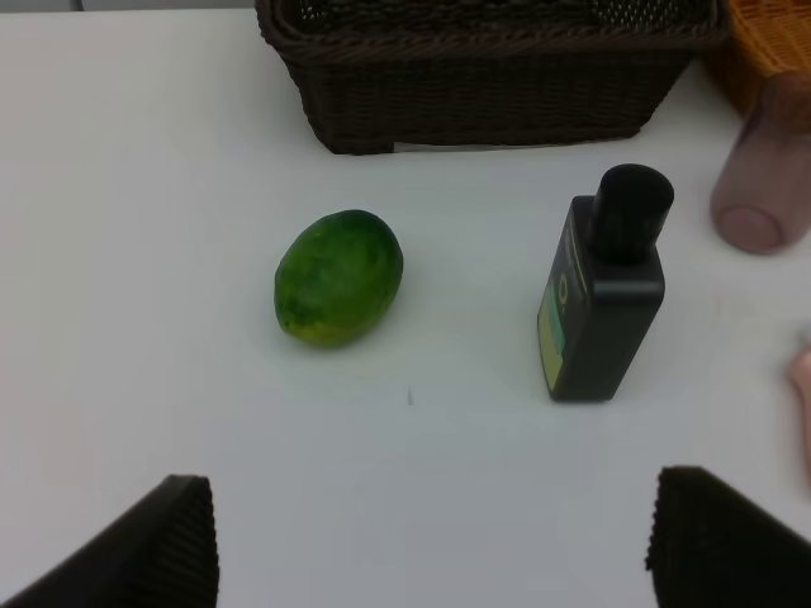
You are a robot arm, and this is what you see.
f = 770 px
Measured from the fingertips, the mauve cup near column 762, row 196 is 16.2 in away.
In camera coordinates, the green fruit near column 338, row 275 has a depth of 15.4 in.
The dark green pump bottle near column 603, row 294 sits 9.4 in from the gripper's fingertips.
